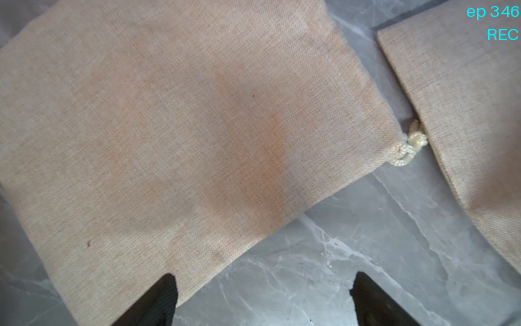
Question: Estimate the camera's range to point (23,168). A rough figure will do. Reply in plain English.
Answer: Looking through the camera, point (23,168) is about 15 centimeters away.

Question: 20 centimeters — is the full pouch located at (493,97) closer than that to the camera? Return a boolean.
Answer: True

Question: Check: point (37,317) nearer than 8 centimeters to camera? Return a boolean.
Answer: False

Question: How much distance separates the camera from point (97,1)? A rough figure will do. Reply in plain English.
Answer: The estimated depth of point (97,1) from the camera is 15 centimeters.

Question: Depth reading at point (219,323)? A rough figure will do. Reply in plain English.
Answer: Point (219,323) sits 14 centimeters from the camera.

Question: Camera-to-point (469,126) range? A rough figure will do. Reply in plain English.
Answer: The distance between the camera and point (469,126) comes out to 11 centimeters.

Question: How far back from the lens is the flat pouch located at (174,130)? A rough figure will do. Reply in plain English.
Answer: The camera sees the flat pouch located at (174,130) at a depth of 14 centimeters.

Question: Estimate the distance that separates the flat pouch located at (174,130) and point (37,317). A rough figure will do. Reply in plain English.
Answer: The vector from the flat pouch located at (174,130) to point (37,317) has a length of 15 centimeters.

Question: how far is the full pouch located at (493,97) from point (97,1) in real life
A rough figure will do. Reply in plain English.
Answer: A straight line from point (97,1) to the full pouch located at (493,97) would be 25 centimeters long.

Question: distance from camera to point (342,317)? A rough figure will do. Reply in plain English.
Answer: The range from the camera to point (342,317) is 13 centimeters.

